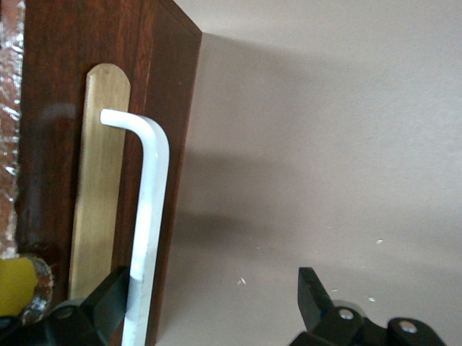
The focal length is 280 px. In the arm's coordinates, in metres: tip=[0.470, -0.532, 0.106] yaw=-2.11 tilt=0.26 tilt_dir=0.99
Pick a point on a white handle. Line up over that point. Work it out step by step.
White handle: at (153, 137)
Going straight down, the gripper lands at: (252, 230)
Gap right in the picture ≈ -0.017 m
Gap up in the picture ≈ 0.083 m
Picture right, in the arm's axes = (cos(yaw), sin(yaw)) = (cos(-2.11), sin(-2.11)) = (-0.513, -0.858)
Picture up, in the arm's axes = (-sin(yaw), cos(yaw)) = (0.858, -0.513)
Move = gap right × picture right + gap up × picture up = -0.017 × (-0.513, -0.858) + 0.083 × (0.858, -0.513) = (0.080, -0.028) m
Goal = tip + move = (0.470, -0.532) + (0.080, -0.028) = (0.550, -0.560) m
Distance to move = √(0.080² + (-0.028)²) = 0.085 m
Lined up to begin with (within 0.02 m)? 0.085 ≥ 0.02, so no
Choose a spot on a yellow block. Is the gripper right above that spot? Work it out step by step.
Yellow block: at (18, 279)
Going straight down, the gripper lands at: (252, 230)
Gap right in the picture ≈ -0.062 m
Gap up in the picture ≈ 0.025 m (measured parallel to the ground, though from here the point appears below the landing spot)
Picture right, in the arm's axes = (cos(yaw), sin(yaw)) = (cos(-2.11), sin(-2.11)) = (-0.513, -0.858)
Picture up, in the arm's axes = (-sin(yaw), cos(yaw)) = (0.858, -0.513)
Move = gap right × picture right + gap up × picture up = -0.062 × (-0.513, -0.858) + 0.025 × (0.858, -0.513) = (0.053, 0.040) m
Goal = tip + move = (0.470, -0.532) + (0.053, 0.040) = (0.523, -0.492) m
Distance to move = √(0.053² + 0.040²) = 0.066 m
Lined up (within 0.02 m)? 0.066 ≥ 0.02, so no
